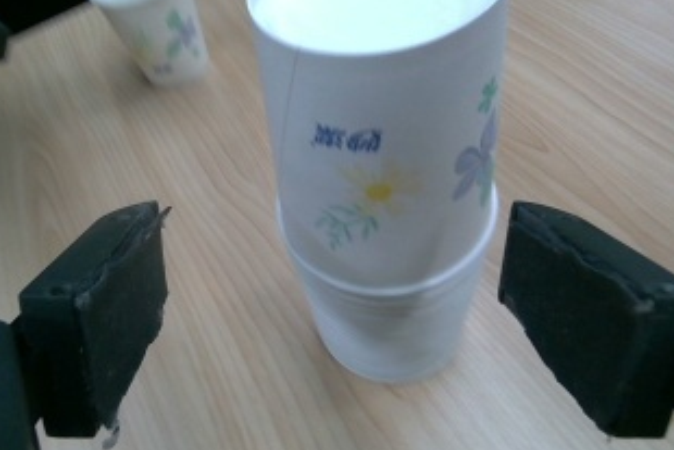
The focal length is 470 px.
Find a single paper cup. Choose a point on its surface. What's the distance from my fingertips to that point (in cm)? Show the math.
Where the fingertips would meet: pixel (332, 231), depth ~ 11.2 cm
Single paper cup: pixel (151, 16), depth ~ 31.9 cm
Forward = object depth - fingertip depth = 31.9 - 11.2 = 20.7 cm
Right of the fingertips ~ -10.6 cm
Down from the fingertips ~ -13.4 cm
Distance = sqrt(forward**2 + right**2 + down**2) = sqrt(20.7**2 + (-10.6)**2 + (-13.4)**2) = 26.8 cm
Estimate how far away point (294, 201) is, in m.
0.134
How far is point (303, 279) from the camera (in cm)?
17.0
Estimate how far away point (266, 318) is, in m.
0.250
